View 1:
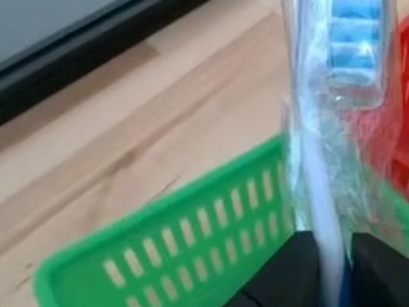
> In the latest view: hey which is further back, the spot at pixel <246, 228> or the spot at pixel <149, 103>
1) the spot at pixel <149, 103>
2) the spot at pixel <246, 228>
1
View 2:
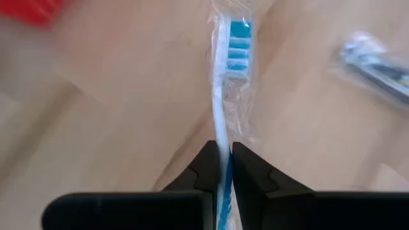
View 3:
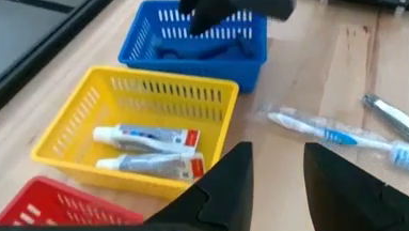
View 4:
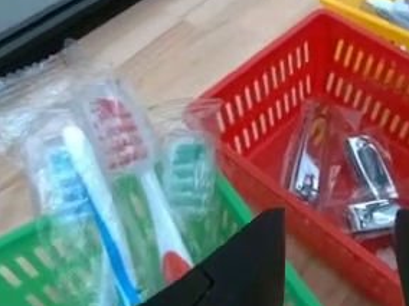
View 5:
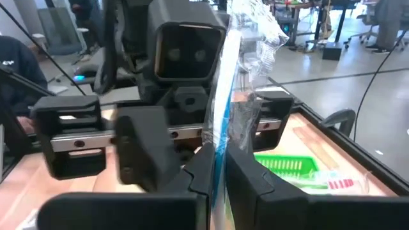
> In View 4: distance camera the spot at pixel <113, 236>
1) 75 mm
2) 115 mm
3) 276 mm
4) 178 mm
4
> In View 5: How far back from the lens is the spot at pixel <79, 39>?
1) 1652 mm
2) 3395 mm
2
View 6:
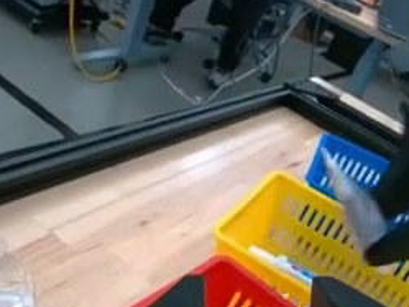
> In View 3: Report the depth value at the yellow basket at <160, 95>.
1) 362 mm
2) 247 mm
1
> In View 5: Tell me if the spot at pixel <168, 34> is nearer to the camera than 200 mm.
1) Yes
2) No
1
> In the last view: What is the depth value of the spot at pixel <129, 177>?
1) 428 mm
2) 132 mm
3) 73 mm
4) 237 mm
1
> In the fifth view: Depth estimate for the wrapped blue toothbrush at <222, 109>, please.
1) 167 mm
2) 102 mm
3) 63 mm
2
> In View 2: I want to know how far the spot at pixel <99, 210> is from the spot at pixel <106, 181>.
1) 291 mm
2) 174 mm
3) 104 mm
3
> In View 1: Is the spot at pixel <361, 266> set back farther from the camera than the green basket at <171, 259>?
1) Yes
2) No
2
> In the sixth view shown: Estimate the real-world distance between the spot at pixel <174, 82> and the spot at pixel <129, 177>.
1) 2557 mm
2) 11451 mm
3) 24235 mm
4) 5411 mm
1
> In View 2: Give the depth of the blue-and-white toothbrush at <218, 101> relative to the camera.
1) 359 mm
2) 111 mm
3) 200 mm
2
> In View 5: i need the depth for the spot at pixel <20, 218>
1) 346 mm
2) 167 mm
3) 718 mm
1
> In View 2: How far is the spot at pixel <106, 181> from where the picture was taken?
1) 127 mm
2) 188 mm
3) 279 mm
1
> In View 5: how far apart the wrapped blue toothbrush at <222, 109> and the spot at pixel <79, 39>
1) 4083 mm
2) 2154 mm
1
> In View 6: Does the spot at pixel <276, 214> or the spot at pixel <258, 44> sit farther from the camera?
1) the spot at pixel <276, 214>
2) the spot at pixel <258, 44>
2
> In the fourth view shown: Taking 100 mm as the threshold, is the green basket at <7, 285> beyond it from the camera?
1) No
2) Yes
2
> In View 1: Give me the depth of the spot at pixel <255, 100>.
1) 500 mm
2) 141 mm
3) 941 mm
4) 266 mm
4
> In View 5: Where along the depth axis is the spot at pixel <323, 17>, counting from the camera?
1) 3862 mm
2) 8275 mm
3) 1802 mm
1
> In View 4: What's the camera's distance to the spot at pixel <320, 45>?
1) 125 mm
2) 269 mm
2
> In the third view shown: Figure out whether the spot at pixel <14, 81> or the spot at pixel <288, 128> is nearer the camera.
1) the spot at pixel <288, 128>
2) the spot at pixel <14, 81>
1
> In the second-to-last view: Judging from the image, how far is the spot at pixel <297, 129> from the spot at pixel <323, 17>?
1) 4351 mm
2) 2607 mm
1
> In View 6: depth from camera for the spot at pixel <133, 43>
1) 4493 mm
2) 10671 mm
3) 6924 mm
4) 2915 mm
4
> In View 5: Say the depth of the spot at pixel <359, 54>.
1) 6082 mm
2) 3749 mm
2
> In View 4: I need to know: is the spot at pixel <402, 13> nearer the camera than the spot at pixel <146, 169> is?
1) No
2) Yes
1
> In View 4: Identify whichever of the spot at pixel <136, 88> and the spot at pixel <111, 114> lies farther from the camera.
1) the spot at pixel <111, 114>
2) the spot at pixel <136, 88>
2
